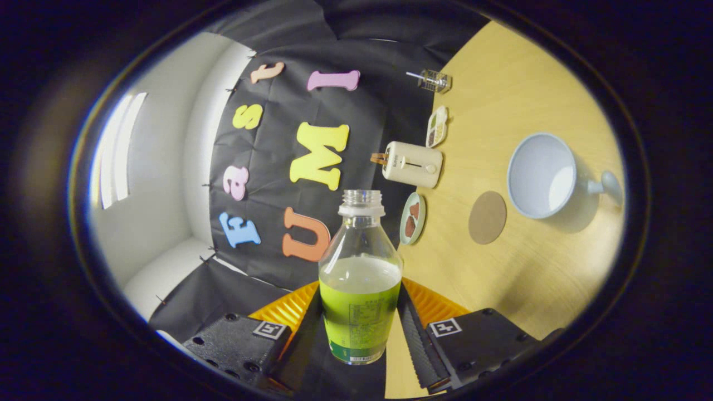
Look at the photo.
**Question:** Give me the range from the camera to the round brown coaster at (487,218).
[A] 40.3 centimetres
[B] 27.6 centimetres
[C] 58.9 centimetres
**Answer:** [B] 27.6 centimetres

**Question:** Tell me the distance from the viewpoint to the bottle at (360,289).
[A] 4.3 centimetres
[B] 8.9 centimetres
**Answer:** [B] 8.9 centimetres

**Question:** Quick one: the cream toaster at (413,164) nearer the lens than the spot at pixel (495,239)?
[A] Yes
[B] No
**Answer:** [B] No

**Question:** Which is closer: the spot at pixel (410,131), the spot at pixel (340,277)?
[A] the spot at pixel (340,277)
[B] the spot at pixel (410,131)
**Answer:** [A] the spot at pixel (340,277)

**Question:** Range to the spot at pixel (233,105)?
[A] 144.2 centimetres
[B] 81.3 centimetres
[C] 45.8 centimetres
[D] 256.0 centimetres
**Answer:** [B] 81.3 centimetres

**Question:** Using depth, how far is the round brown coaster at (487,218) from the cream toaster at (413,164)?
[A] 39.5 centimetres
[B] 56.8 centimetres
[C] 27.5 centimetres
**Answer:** [C] 27.5 centimetres

